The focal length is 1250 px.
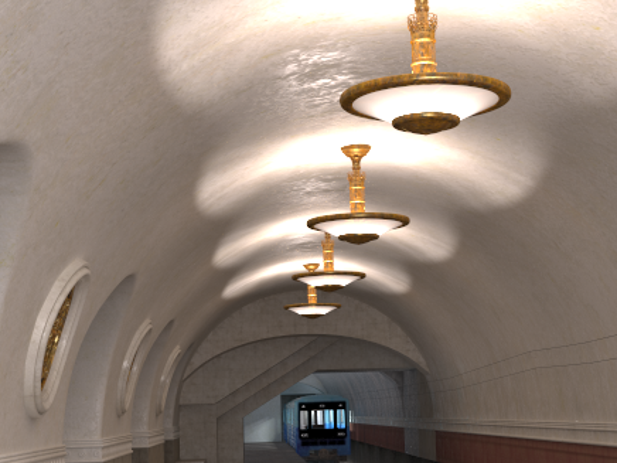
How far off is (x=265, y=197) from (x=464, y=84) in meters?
7.23

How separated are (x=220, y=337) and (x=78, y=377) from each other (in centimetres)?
1272

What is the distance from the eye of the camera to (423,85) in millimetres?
7019

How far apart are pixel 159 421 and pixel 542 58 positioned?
1440cm

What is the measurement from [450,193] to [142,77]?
6.88 m

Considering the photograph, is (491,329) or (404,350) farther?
(404,350)

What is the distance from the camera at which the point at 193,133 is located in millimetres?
9511

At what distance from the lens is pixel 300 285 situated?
25.4 meters

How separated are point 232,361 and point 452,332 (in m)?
6.99

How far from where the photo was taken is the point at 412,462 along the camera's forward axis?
31938mm

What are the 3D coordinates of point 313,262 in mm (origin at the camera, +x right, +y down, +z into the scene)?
(89, 542, 21649)

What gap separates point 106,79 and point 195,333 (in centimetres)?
1670

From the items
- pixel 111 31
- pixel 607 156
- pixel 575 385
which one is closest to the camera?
pixel 111 31

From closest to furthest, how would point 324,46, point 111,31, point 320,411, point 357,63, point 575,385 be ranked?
point 111,31 → point 324,46 → point 357,63 → point 575,385 → point 320,411

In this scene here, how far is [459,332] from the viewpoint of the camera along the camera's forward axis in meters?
21.0

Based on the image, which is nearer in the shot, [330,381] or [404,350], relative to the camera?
[404,350]

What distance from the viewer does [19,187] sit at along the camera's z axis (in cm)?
707

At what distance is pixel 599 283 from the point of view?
1260 centimetres

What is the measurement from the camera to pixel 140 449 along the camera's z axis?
19472 mm

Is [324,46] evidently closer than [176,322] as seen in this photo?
Yes

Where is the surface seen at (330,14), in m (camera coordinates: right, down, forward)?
(0.14, -1.37, 8.05)

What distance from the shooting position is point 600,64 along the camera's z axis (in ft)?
27.7

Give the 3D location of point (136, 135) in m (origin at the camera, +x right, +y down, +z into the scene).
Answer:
(-1.13, -0.63, 8.38)
